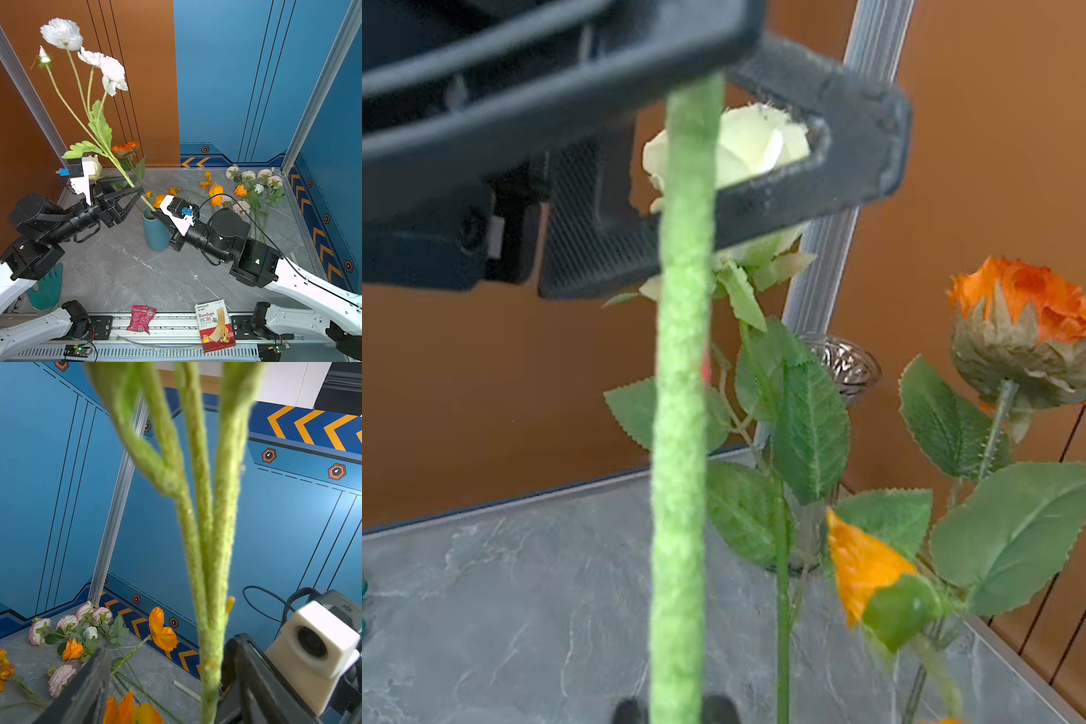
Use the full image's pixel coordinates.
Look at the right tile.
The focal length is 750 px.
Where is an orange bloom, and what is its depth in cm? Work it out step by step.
Pixel: (1049, 339)
Edge pixels: (1049, 408), (1051, 271)
Apparent size = sqrt((1051 - 1049)**2 + (408 - 271)**2) = 137 px
Real size ~ 6.5 cm
Depth = focal length * real size / apparent size = 750 * 6.5 / 137 = 35.6 cm
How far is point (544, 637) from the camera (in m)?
0.645
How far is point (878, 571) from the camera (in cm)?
14.0
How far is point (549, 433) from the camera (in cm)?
84.8
